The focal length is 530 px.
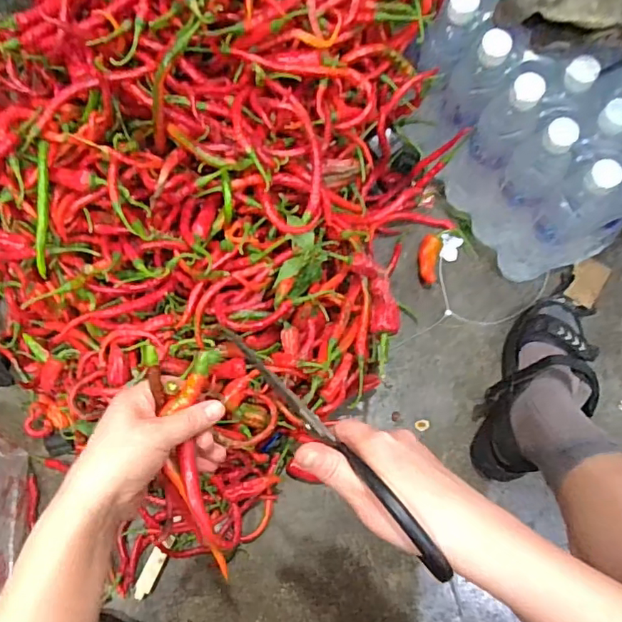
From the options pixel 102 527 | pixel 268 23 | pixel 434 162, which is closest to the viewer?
pixel 102 527

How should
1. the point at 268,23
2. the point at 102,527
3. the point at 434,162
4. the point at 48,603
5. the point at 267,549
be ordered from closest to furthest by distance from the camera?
the point at 48,603 < the point at 102,527 < the point at 268,23 < the point at 267,549 < the point at 434,162

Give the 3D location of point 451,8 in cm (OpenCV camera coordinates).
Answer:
(15.1, -31.8, 66.9)

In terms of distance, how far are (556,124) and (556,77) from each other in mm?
62

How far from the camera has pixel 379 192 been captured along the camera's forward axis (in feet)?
2.665

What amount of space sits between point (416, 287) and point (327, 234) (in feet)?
0.669

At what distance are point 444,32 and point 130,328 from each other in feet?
1.609

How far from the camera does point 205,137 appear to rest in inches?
23.79

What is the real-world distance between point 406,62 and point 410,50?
5.7cm

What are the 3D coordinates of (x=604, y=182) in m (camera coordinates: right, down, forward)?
(0.298, -0.120, 0.594)

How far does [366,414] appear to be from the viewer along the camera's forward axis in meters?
0.722

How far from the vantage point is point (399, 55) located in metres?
0.684

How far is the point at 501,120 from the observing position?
2.199 feet

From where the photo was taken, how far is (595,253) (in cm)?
75.3

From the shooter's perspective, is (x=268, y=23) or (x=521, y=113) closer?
(x=268, y=23)

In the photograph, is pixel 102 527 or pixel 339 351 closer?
pixel 102 527

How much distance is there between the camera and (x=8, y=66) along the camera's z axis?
0.653 m

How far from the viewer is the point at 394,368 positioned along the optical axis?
748 mm

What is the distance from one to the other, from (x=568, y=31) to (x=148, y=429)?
58.1 centimetres

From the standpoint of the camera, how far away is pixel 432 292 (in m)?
0.781

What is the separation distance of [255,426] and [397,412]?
0.225 m

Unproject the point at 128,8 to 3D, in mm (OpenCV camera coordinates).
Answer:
(-188, -295, 600)
